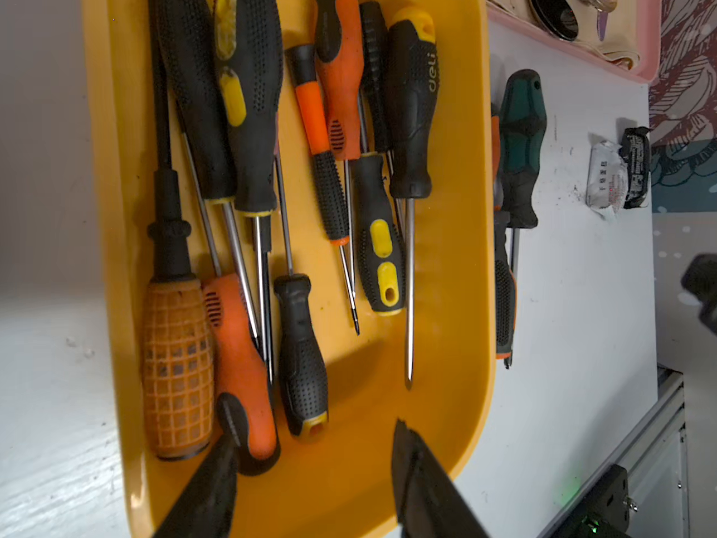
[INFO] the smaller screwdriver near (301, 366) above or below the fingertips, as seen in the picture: above
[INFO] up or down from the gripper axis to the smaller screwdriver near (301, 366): down
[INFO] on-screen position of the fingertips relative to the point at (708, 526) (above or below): above
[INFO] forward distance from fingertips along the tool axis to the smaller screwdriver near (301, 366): 0.068 m
